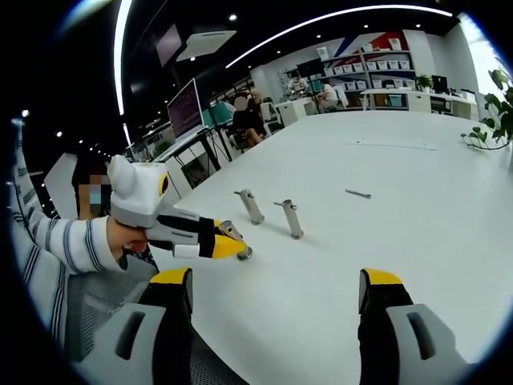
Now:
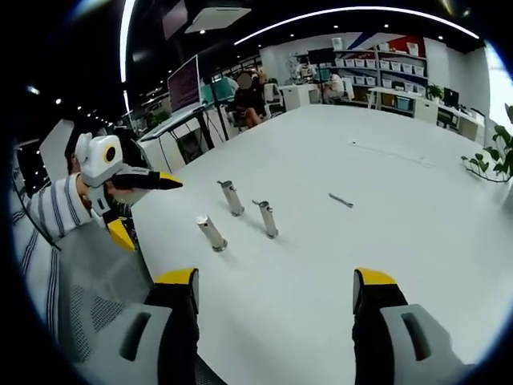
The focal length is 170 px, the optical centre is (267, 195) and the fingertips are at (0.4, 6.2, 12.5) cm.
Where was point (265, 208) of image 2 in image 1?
[289, 207]
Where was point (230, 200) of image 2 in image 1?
[249, 209]
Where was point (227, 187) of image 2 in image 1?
[245, 195]
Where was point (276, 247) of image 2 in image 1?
[302, 247]
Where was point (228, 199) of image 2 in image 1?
[247, 208]
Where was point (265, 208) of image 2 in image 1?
[289, 206]
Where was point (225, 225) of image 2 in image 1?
[248, 234]
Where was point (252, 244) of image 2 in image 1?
[278, 247]
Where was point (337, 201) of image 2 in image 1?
[354, 194]
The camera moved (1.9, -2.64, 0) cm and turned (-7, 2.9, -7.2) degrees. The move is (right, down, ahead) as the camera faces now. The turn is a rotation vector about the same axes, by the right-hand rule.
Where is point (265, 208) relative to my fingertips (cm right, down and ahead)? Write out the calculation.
Match in image 1: (289, 207)
Lens distortion: small
Corrected for the turn = (289, 207) rotated by (7, -2.9, 7.2) degrees = (280, 188)
Parallax in y = 188 - 208 = -20 px
Pixels from centre = 188 - 195 = -7 px
Depth = (focal length × move down - pixels from centre × move ahead) / parallax = (170 × (-2.64) - (-7) × 0) / (-20) = (-448.8 - 0) / (-20) = -448.8 / (-20) = 22.4 cm
Right of the camera = (x - centre x) × depth / focal length = (265 - 267) × 22.4 / 170 = -0.3 cm
Down from the camera = (y - centre y) × depth / focal length = (208 - 195) × 22.4 / 170 = 1.7 cm
Offset = (right, down, depth) - fingertips = (-0.3, 1.7, 22.4) - (0.4, 6.2, 12.5) = (-0.7, -4.5, 9.9) cm
Would closing now pinch that exact spot? no
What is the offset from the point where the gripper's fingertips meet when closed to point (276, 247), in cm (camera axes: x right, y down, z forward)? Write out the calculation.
Match in image 1: (302, 247)
Lens distortion: small
Corrected for the turn = (302, 247) rotated by (7, -2.9, 7.2) degrees = (287, 228)
Parallax in y = 228 - 247 = -19 px
Pixels from centre = 228 - 195 = 33 px
Depth = (focal length × move down - pixels from centre × move ahead) / parallax = (170 × (-2.64) - 33 × 0) / (-19) = (-448.8 - 0) / (-19) = -448.8 / (-19) = 23.6 cm
Right of the camera ≈ 1.3 cm
Down from the camera ≈ 7.4 cm
Offset = (right, down, depth) - fingertips = (1.3, 7.4, 23.6) - (0.4, 6.2, 12.5) = (0.9, 1.2, 11.1) cm
Would closing now pinch that exact spot? no
